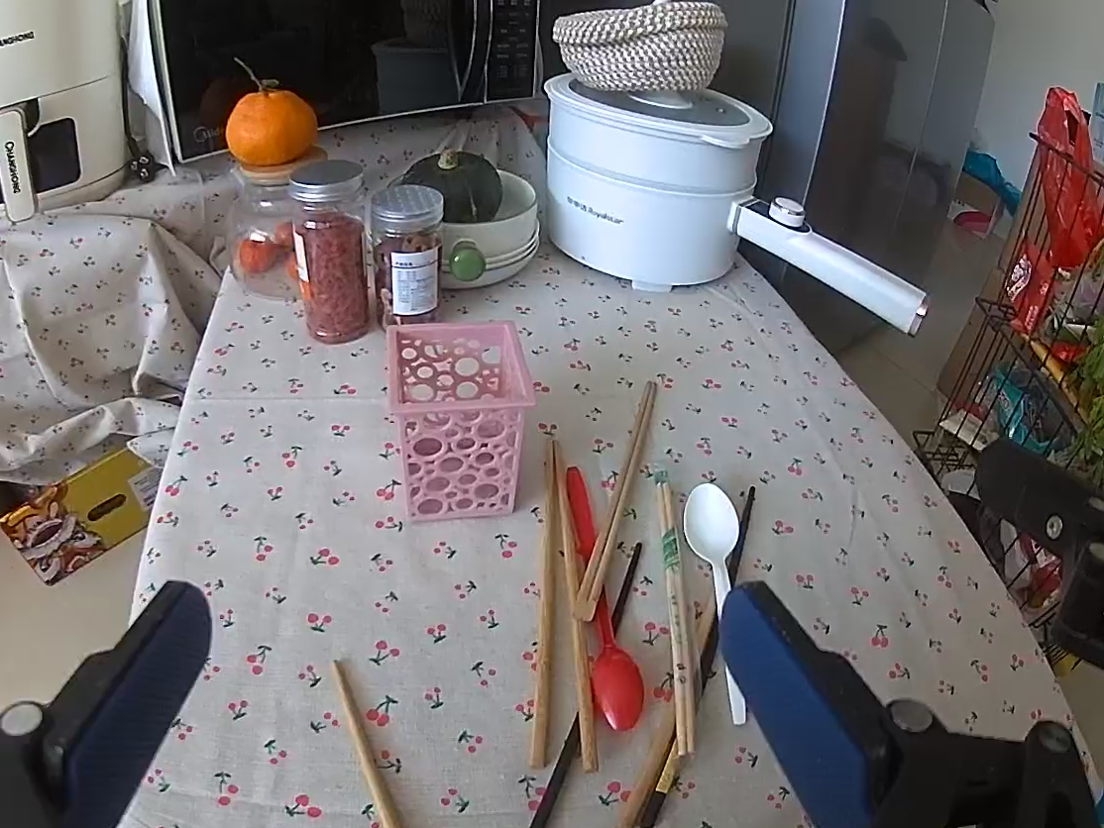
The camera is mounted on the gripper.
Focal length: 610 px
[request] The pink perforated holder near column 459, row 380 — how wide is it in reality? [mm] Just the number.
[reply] 67
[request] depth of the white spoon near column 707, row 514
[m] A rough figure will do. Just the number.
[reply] 0.37
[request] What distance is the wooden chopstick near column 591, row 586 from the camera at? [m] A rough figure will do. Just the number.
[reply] 0.33
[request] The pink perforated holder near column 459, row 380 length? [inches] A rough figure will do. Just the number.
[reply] 5
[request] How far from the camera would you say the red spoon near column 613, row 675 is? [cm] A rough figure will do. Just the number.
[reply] 28
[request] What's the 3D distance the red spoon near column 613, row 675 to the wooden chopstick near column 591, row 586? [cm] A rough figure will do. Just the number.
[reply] 6
